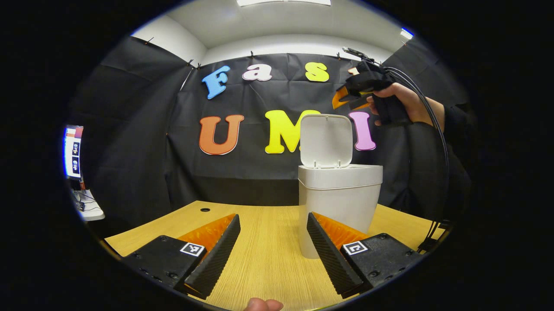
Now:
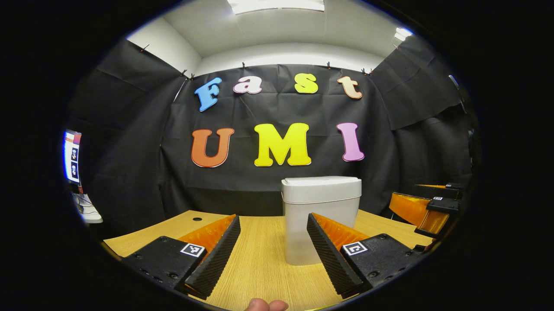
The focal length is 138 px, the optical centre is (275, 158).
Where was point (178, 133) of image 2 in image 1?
[185, 121]
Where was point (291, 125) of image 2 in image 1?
[303, 111]
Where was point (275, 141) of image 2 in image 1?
[286, 128]
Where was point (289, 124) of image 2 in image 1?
[300, 111]
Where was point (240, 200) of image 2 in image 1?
[251, 189]
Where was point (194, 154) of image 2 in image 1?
[202, 142]
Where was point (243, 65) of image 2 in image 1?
[251, 53]
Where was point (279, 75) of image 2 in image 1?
[289, 64]
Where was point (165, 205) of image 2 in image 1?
[171, 196]
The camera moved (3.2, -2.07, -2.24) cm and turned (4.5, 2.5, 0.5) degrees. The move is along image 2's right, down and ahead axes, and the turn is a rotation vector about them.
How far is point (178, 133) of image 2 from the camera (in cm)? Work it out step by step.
Same point in image 1: (185, 121)
Lens distortion: too large to triangulate
Estimated depth ~ 76.7 cm
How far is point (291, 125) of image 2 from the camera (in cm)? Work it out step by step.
Same point in image 1: (303, 111)
Lens distortion: too large to triangulate
Estimated depth ~ 85.2 cm
